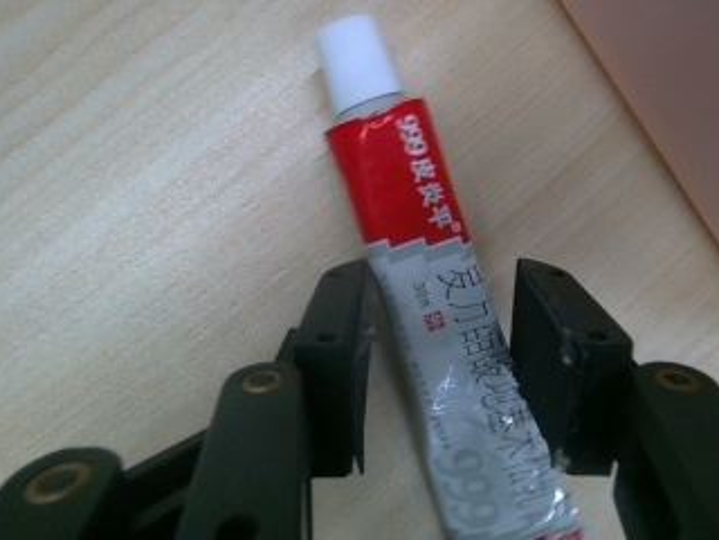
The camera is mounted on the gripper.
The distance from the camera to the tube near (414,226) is 94 mm.
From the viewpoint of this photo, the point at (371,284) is 104 mm away.
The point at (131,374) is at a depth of 108 mm.
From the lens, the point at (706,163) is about 103 mm away.
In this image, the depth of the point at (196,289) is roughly 108 mm.
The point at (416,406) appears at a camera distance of 106 mm.
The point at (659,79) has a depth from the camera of 99 mm.
